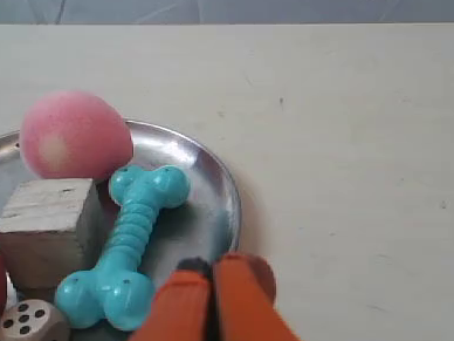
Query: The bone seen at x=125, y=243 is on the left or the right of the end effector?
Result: Hmm, left.
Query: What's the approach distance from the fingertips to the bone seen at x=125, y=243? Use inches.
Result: 8.2 in forward.
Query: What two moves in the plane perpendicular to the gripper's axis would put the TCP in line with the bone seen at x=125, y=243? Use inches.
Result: Go 2.0 in left and 4.1 in down.
